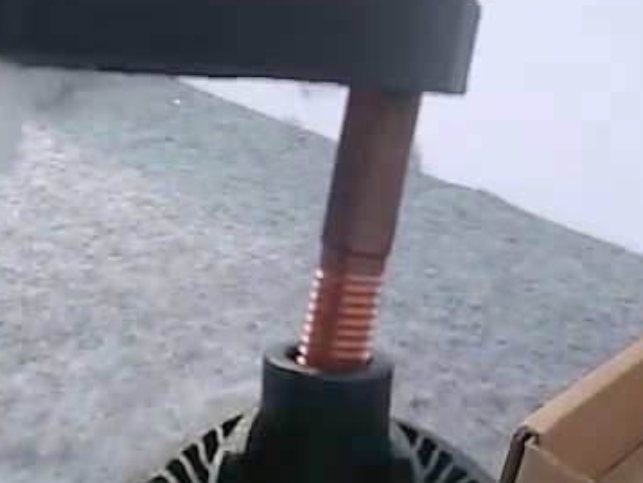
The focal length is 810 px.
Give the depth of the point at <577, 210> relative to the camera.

Estimated at 44cm.

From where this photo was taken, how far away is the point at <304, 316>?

Roughly 31cm.

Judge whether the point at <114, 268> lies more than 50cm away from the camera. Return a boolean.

False

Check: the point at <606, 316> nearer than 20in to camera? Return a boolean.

True

